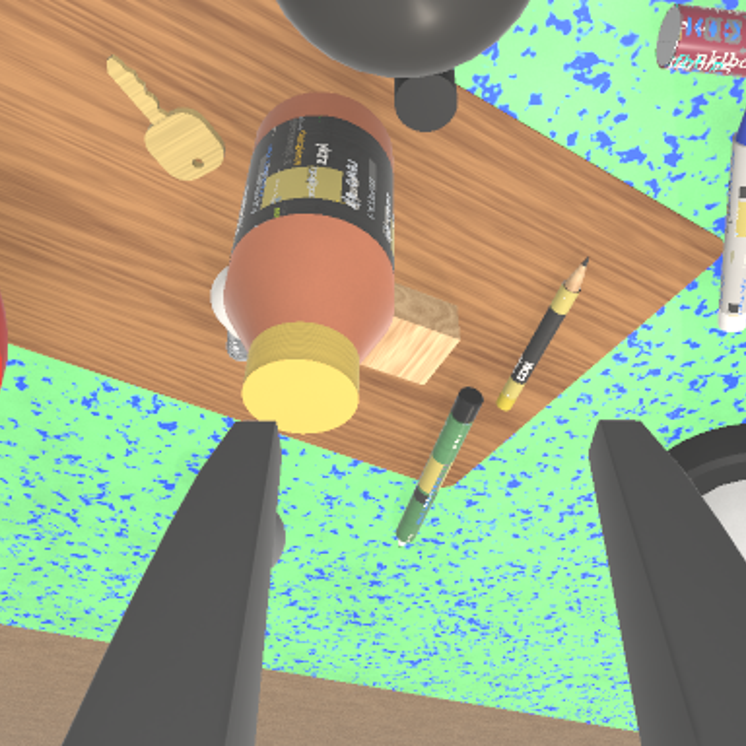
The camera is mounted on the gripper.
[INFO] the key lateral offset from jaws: Left 8.3 cm.
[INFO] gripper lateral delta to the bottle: Left 2.9 cm.
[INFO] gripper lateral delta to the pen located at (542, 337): Right 5.7 cm.
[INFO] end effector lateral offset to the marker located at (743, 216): Right 12.0 cm.
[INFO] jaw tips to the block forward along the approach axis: 12.5 cm.
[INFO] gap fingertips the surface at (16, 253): 22.5 cm.
